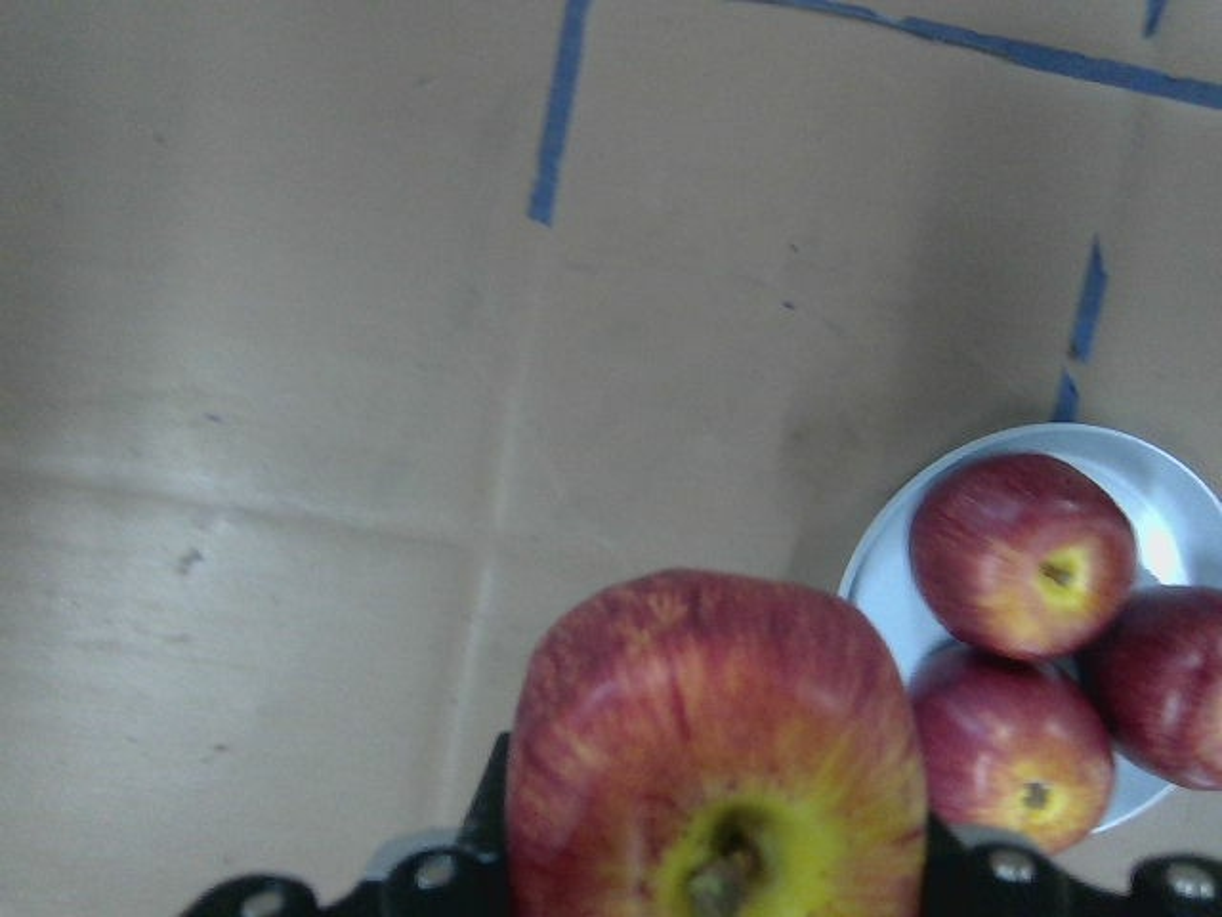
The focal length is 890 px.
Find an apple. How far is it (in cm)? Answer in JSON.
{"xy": [715, 755], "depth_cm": 11.0}
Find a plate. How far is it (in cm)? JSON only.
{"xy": [1169, 505], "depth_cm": 37.8}
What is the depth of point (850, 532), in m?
0.380
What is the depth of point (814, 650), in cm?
11.9
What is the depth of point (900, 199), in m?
0.364
